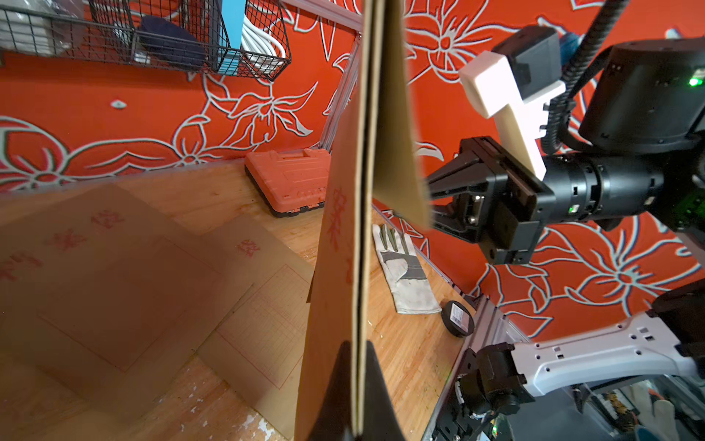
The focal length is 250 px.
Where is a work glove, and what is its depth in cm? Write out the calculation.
Pixel: (415, 299)
Edge pixels: (381, 225), (420, 313)
Apparent size = √((420 − 381)² + (313 − 225)²) = 96 px
Physical size ≈ 24.8 cm
Depth = focal length × physical size ÷ apparent size = 250 × 24.8 ÷ 96 = 64.6 cm
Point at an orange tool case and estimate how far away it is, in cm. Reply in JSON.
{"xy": [290, 176], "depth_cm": 64.1}
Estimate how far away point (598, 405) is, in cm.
62.8
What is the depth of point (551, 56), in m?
0.144
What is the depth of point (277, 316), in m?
0.447
